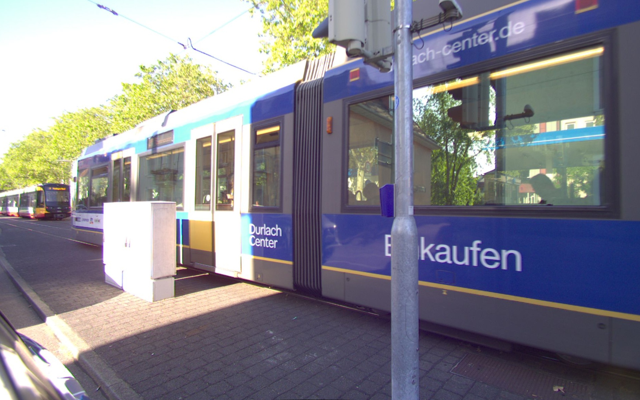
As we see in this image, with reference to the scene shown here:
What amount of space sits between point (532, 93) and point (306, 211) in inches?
98.4

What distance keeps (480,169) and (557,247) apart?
77 centimetres

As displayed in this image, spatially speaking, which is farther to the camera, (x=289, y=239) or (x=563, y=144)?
(x=289, y=239)

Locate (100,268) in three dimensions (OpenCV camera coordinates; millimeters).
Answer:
(-4663, 1479, 7221)

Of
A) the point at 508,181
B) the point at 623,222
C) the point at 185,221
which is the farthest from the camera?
the point at 185,221

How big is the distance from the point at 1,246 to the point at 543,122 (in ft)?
54.8

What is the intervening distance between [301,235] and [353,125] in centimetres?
300

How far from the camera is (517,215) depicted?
2.58 metres

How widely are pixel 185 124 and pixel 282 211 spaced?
3005 millimetres

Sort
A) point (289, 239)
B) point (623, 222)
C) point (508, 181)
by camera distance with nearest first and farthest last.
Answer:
point (623, 222), point (508, 181), point (289, 239)

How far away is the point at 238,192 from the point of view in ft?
17.3

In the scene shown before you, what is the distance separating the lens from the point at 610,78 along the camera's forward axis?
7.35ft

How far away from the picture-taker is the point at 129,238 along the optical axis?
508 centimetres

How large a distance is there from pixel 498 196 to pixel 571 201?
475 millimetres

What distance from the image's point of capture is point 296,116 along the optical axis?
4216 millimetres

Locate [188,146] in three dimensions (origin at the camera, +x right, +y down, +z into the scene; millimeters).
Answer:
(-2376, -948, 6247)

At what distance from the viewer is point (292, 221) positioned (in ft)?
14.2

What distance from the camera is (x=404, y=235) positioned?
3.21 m

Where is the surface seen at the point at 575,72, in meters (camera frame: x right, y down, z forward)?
(1.86, -0.87, 2.37)

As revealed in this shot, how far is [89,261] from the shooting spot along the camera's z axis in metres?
8.31

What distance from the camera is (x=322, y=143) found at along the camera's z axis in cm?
401

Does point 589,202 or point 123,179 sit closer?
point 589,202

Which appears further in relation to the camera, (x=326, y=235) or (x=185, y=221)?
(x=185, y=221)
